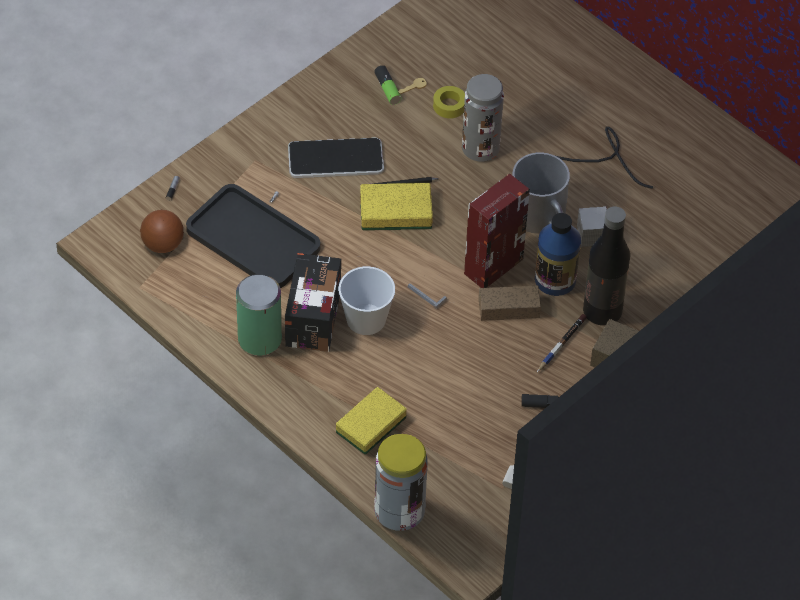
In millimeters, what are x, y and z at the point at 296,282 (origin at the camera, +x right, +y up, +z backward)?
(-155, 26, -4123)

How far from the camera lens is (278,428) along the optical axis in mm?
4059

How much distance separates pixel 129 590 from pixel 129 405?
0.400 m

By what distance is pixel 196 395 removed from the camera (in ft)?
16.887

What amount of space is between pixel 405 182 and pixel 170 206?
37.0 centimetres

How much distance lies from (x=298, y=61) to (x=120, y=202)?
4.618ft

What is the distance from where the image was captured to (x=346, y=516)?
4993mm

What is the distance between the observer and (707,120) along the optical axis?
444.0cm

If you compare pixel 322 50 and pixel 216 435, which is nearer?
pixel 216 435

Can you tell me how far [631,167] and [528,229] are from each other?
0.704 ft

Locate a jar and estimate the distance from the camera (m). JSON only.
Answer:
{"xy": [400, 482], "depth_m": 3.850}

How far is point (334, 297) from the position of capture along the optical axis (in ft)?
13.517

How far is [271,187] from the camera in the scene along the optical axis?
4335mm

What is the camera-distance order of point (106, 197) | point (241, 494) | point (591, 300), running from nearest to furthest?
point (591, 300), point (241, 494), point (106, 197)

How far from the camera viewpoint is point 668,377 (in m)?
3.666

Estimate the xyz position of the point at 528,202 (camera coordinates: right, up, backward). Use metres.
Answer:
(0.193, 0.147, -4.147)

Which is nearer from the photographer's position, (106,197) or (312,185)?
(312,185)

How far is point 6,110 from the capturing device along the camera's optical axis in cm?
556.0

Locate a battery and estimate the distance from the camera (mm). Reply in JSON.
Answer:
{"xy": [387, 85], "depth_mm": 4443}
